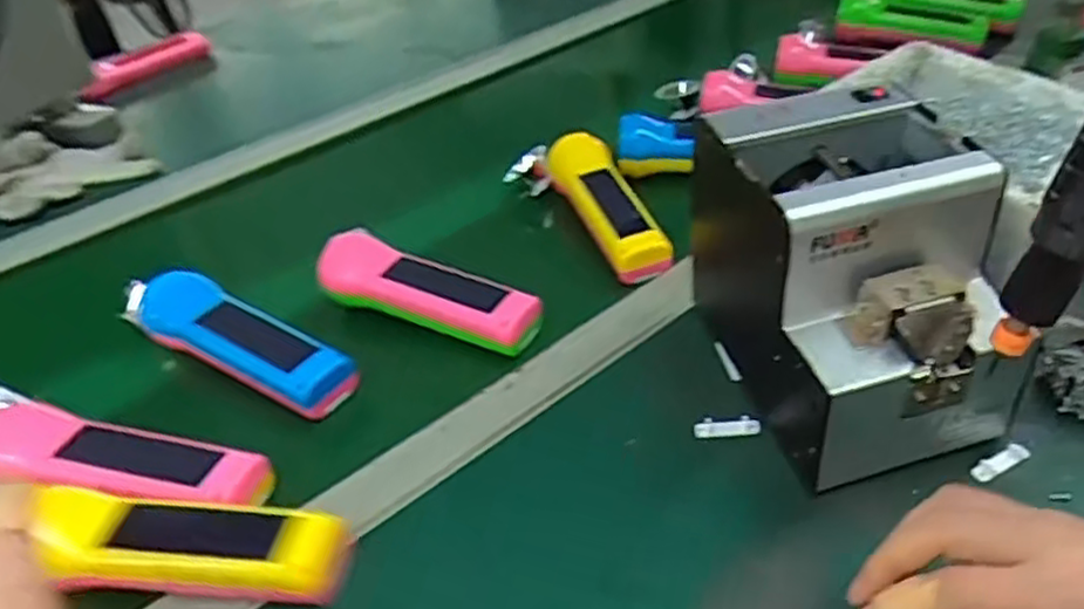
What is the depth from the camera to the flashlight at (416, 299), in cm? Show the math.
Opposite edges: (320, 254), (534, 336)
Real size across the view ≈ 16.2 cm
Size in the image = sqrt((534 - 320)^2 + (336 - 254)^2) = 229 px
Focal length ≈ 810 px
Distance from the camera = focal length * real size / size in the image = 810 * 16.2 / 229 = 57.3 cm
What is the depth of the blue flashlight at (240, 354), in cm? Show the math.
Opposite edges: (130, 281), (352, 395)
Real size across the view ≈ 16.6 cm
Size in the image = sqrt((352 - 130)^2 + (395 - 281)^2) = 250 px
Distance from the camera = focal length * real size / size in the image = 810 * 16.6 / 250 = 53.8 cm
